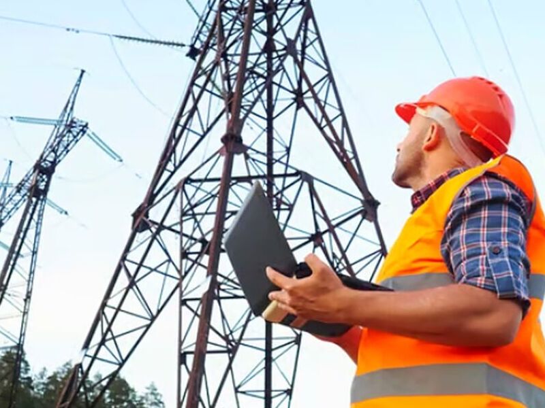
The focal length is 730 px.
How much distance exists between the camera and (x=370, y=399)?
4.75ft

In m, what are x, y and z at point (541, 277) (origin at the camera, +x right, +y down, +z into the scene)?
(0.54, 0.15, 1.47)

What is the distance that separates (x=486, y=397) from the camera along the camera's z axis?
131cm

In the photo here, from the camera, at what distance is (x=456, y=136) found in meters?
1.74

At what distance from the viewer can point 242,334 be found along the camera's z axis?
9414mm

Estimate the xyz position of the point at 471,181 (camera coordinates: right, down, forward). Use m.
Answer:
(0.40, -0.05, 1.46)

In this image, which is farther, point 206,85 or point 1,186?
point 1,186

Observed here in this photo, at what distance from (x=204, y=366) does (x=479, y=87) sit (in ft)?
22.2

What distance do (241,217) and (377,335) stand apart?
14.6 inches

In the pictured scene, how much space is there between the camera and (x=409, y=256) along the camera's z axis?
1520mm

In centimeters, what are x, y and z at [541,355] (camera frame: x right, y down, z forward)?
(54, 30, 147)

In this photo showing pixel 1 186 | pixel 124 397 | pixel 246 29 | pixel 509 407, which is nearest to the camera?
pixel 509 407

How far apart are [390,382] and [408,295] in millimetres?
188

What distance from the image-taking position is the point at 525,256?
1358 mm

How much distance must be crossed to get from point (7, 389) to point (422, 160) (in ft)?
88.5

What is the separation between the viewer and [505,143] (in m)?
1.72

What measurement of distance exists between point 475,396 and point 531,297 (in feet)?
0.83

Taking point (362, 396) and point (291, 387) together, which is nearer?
point (362, 396)

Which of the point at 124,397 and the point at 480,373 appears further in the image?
the point at 124,397

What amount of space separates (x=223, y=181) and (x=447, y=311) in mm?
7889

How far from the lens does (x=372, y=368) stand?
1483 mm

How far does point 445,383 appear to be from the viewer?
53.2 inches

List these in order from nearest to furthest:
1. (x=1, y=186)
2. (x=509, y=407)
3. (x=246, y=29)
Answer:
(x=509, y=407)
(x=246, y=29)
(x=1, y=186)
